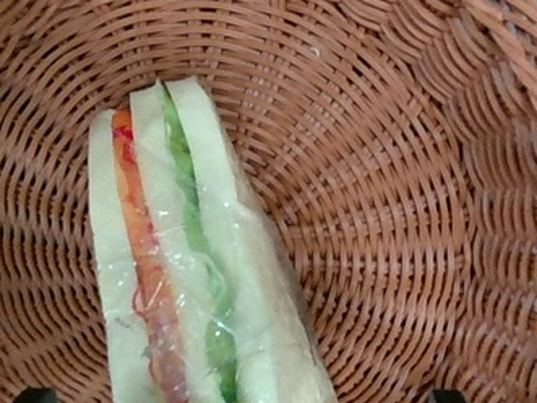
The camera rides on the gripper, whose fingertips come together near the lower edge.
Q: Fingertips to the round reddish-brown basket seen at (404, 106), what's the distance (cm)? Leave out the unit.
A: 12.9
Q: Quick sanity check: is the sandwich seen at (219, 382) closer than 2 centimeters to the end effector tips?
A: yes
